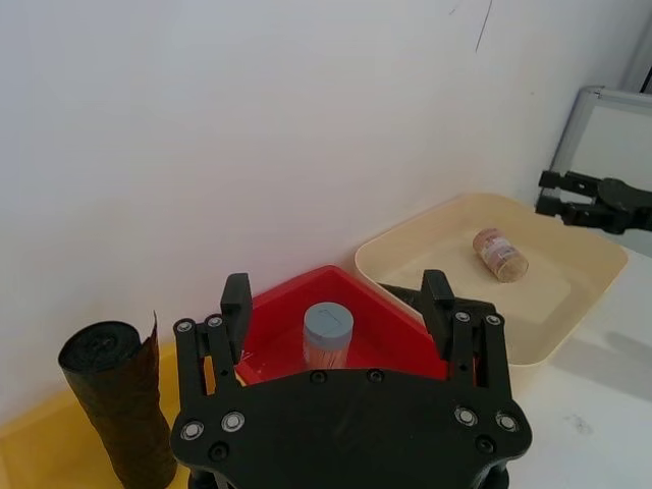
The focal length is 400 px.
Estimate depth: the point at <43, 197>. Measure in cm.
Estimated at 26.6 centimetres.
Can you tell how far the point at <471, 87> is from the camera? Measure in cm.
About 60.1 centimetres.
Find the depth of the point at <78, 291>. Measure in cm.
Around 30.9 centimetres.
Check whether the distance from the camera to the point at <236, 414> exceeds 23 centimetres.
no
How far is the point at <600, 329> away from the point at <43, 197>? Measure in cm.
They're about 70.2 centimetres apart.
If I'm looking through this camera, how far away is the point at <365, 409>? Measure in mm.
About 108 millimetres from the camera.
